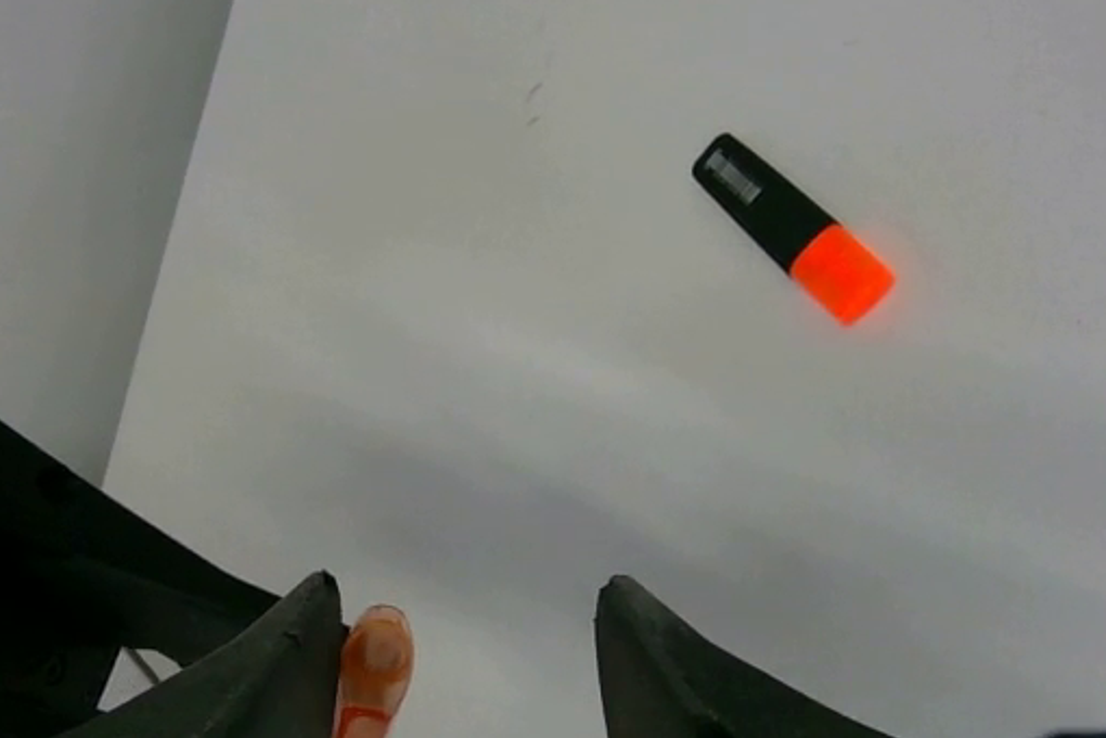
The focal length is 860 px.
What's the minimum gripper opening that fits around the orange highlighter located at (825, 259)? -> about 26 mm
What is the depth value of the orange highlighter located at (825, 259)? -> about 337 mm
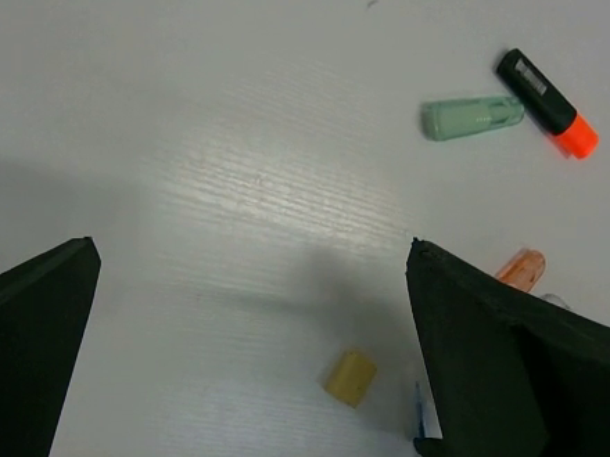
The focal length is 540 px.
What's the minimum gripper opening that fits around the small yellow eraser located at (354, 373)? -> about 26 mm
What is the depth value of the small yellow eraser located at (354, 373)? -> about 362 mm
